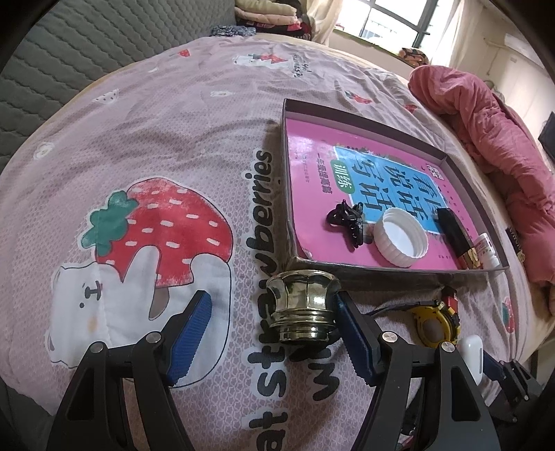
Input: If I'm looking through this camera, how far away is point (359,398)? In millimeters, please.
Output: Roughly 101 millimeters.
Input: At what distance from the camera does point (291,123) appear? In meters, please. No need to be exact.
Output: I'd estimate 0.24 meters.
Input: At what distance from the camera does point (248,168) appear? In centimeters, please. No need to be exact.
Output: 19 centimeters, roughly.
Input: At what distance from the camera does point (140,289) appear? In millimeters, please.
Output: 110 millimeters, roughly.
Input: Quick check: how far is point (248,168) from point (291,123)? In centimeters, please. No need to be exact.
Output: ~11 centimeters
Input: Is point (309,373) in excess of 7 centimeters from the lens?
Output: yes
